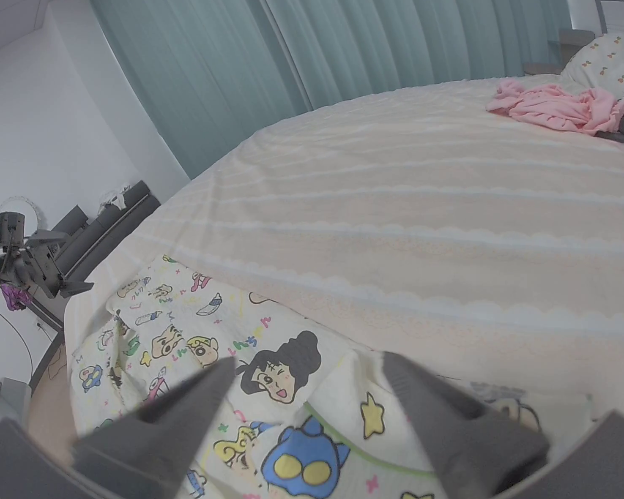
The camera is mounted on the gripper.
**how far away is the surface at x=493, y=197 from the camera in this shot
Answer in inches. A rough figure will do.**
8 inches

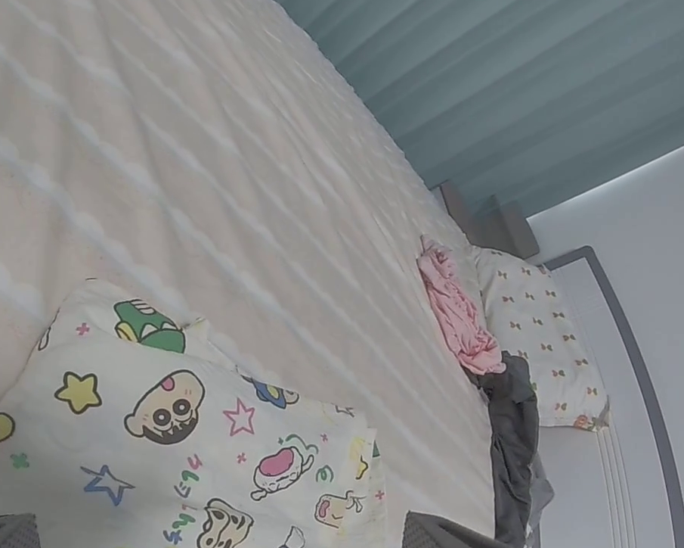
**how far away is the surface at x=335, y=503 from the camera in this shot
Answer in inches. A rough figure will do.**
11 inches

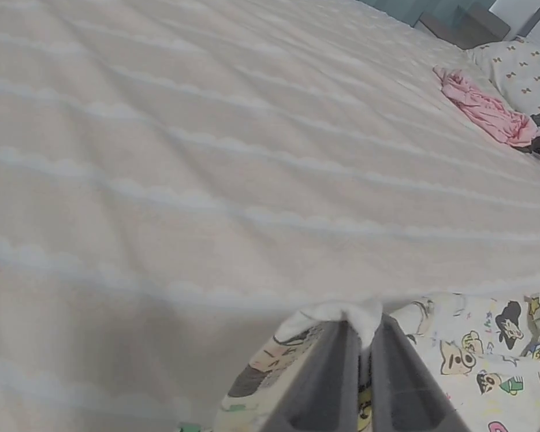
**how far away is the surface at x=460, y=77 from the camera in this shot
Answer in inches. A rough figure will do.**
24 inches

